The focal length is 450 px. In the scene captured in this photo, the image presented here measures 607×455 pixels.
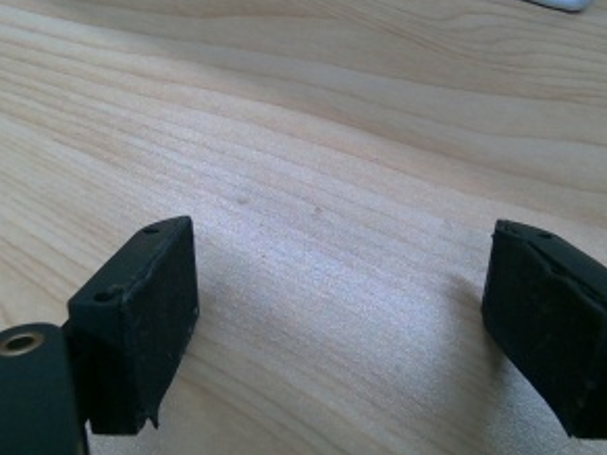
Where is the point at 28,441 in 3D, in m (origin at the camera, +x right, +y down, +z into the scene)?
(-0.029, 0.023, 0.048)

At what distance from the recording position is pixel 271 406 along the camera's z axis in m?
0.094

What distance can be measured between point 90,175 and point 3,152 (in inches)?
1.09

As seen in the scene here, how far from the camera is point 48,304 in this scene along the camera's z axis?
0.105m

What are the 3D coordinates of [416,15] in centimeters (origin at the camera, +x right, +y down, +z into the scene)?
(3.9, -7.4, 15.7)

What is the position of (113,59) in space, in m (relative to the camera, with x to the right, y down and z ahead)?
(-0.061, -0.054, 0.146)

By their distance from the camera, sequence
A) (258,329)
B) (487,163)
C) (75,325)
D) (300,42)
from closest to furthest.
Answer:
(75,325), (258,329), (487,163), (300,42)

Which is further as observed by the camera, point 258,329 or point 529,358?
point 258,329

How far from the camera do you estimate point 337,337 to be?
102 millimetres

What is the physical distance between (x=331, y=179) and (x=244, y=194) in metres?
0.024

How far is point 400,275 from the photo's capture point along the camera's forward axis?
0.359ft

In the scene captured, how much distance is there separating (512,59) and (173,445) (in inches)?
5.81

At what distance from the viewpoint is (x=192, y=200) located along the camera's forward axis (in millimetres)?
120

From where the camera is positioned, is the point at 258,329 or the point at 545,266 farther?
the point at 258,329

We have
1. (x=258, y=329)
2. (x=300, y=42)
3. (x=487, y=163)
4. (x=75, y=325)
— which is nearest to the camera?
(x=75, y=325)

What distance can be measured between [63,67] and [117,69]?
1.8 centimetres

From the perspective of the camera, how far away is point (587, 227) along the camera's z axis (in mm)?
116

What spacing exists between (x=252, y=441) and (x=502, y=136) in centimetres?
10.5

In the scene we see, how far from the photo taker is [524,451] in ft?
0.295

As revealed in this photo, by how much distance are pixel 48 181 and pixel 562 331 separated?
0.124 meters

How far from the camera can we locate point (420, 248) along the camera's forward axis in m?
0.113

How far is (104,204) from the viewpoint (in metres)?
0.119

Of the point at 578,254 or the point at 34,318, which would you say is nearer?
the point at 578,254
